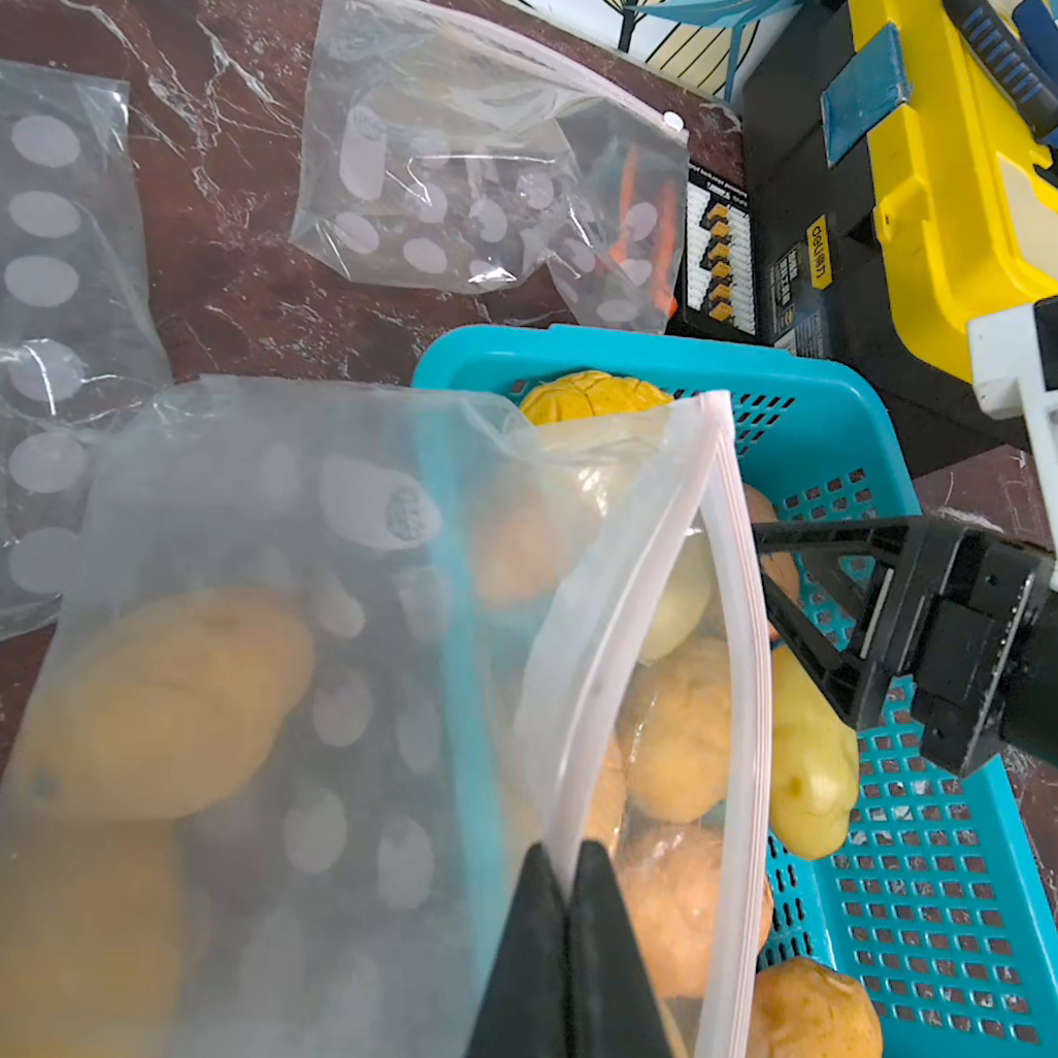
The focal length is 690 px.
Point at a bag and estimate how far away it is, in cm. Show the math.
Location: (480, 162)
Endpoints: (305, 119), (685, 189)
Size in pixels = √((685 − 305)² + (189 − 119)²) = 386 px
True size ≈ 25.2 cm
Depth = focal length × true size ÷ size in pixels = 690 × 25.2 ÷ 386 = 45.0 cm
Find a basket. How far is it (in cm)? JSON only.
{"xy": [920, 910], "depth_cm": 33.3}
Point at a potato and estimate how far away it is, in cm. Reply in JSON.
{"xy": [817, 1034], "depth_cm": 28.0}
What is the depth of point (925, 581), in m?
0.21
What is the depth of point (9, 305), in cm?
29.1
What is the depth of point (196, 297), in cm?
33.2
